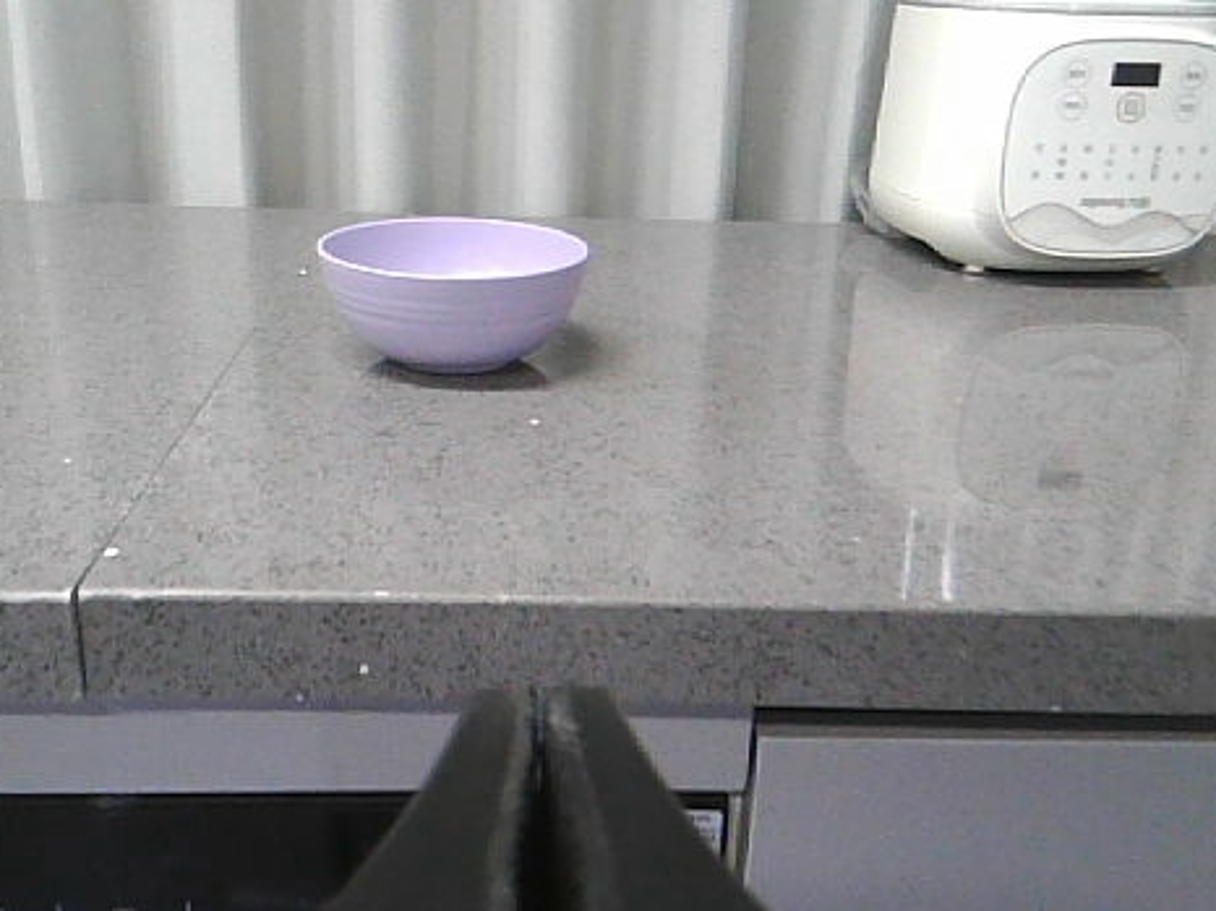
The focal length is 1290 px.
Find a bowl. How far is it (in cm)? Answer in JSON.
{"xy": [450, 293], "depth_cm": 58.1}
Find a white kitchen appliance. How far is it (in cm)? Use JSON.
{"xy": [1058, 123], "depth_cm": 79.2}
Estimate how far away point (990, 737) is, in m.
0.460
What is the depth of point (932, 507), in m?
0.502
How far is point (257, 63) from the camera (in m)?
0.989
